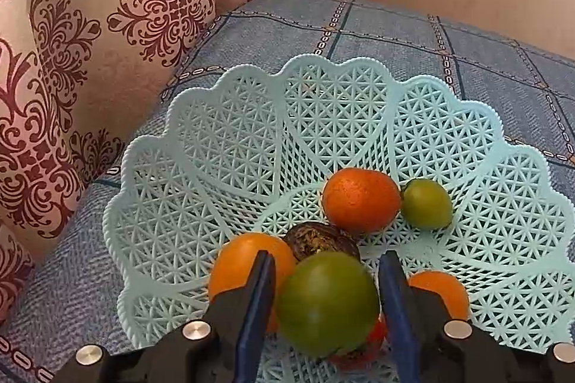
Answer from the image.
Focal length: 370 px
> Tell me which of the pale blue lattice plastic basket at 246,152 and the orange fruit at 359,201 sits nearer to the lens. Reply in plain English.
Depth-wise, of the pale blue lattice plastic basket at 246,152 and the orange fruit at 359,201, the nearer is the orange fruit.
